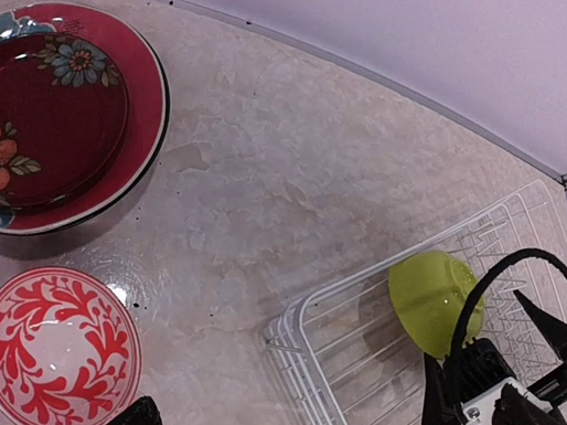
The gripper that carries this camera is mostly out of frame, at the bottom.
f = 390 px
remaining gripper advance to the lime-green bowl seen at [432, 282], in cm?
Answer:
20.3 cm
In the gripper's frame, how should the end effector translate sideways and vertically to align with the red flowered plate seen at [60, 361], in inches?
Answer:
left by 7.6 in, down by 4.0 in
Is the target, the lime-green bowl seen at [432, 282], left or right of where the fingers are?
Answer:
right
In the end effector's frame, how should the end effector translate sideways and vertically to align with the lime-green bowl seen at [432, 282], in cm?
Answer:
right by 9.3 cm, down by 9.4 cm
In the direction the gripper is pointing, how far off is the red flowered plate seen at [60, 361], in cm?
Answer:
10.2 cm
